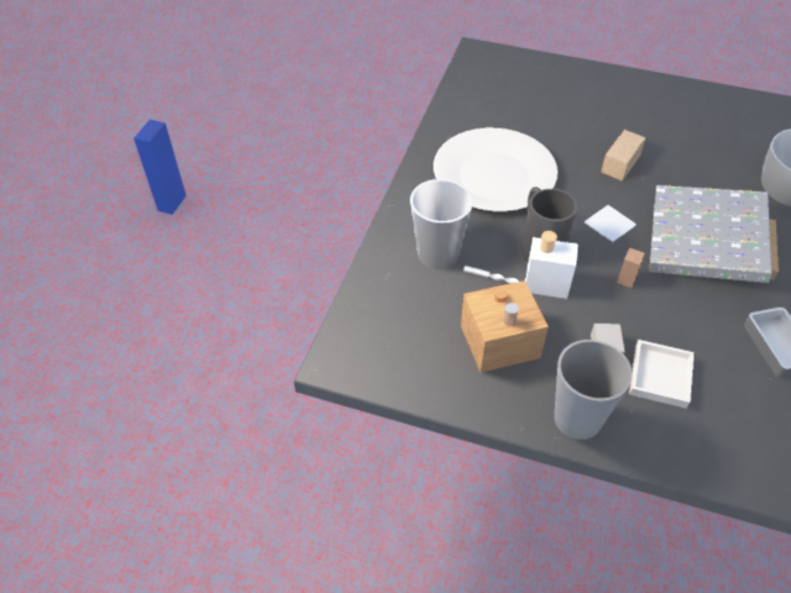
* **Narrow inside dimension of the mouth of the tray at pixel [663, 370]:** 7 cm
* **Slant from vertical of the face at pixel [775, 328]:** 89 deg
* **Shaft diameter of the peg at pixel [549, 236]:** 2 cm
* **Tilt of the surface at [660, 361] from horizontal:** 0 deg
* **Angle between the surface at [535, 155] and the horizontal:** 24 deg
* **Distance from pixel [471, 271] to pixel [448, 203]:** 11 cm
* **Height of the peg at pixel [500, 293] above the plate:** 1 cm
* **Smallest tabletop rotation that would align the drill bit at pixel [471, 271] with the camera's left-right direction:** 20 deg
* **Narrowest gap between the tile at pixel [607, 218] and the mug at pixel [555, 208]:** 6 cm
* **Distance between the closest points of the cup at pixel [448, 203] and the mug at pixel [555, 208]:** 8 cm
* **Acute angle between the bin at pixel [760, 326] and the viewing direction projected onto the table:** 13 deg
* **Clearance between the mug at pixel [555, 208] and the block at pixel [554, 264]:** 1 cm
